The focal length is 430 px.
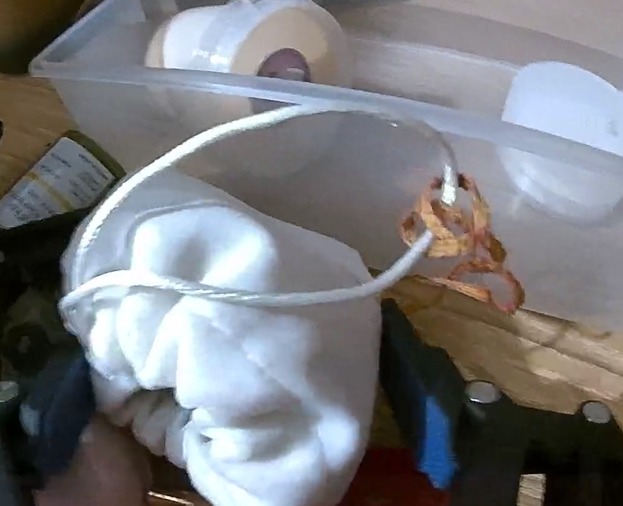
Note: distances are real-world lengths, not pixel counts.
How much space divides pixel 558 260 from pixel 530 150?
1.78 inches

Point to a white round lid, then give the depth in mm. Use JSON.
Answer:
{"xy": [573, 127], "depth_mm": 136}

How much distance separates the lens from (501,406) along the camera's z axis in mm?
78

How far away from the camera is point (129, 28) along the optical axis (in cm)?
14.4

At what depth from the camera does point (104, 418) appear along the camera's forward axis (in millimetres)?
90

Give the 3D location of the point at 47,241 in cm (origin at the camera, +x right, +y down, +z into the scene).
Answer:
(-7.7, -0.2, 11.0)

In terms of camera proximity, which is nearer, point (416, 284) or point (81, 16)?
point (416, 284)

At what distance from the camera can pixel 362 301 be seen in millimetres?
102

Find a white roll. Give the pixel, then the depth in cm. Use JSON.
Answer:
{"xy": [246, 37], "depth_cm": 11.7}

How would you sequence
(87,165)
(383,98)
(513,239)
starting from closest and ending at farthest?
(383,98) → (513,239) → (87,165)

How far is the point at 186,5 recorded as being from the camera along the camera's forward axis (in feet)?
0.56

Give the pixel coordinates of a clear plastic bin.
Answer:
(605, 258)

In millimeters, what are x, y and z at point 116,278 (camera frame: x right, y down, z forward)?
(-40, 6, 82)

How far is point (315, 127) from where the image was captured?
0.316 feet

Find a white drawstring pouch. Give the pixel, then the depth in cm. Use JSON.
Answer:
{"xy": [246, 335], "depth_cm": 8.2}

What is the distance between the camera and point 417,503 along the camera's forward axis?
106 millimetres

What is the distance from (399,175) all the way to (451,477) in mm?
68

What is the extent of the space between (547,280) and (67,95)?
0.537 ft

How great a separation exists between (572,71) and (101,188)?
0.20 meters

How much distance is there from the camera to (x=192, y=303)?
0.08 m

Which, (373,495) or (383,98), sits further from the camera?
(373,495)
